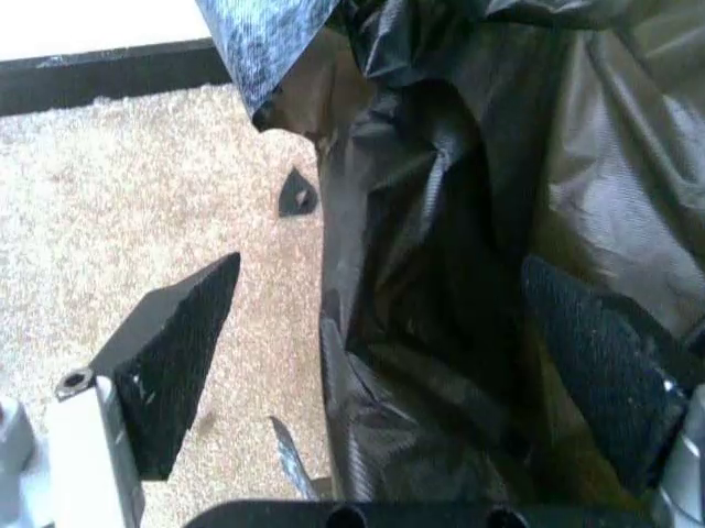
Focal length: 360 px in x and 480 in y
For the carpet located at 110,220 versus point 285,488, the deeper object is the carpet located at 110,220.
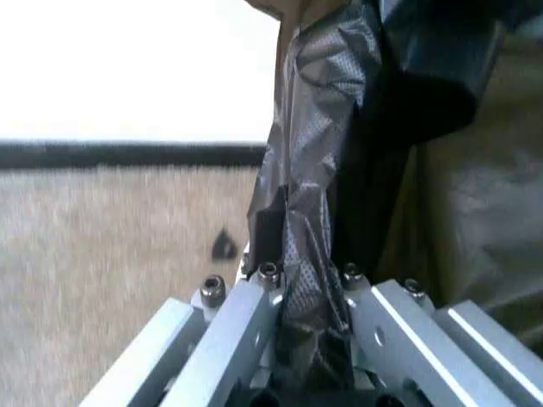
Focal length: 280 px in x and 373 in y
For point 82,89 versus point 177,178, the deeper object is point 177,178.
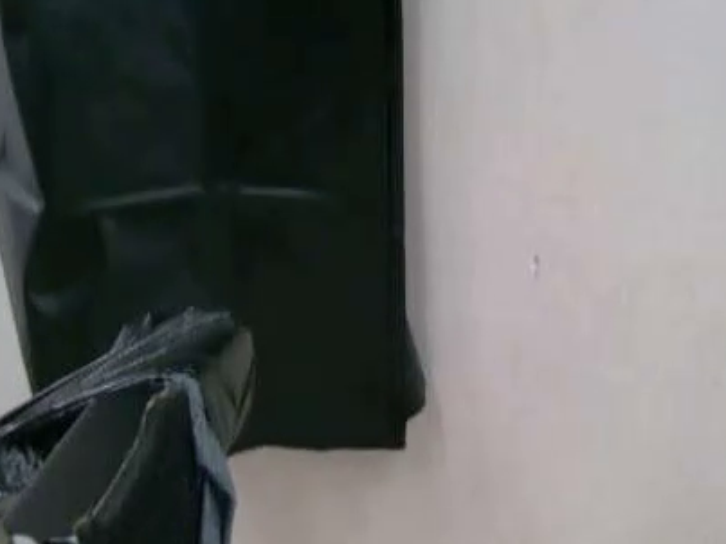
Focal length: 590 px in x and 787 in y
For point 299,413 versus point 618,195, the deeper object is point 299,413.
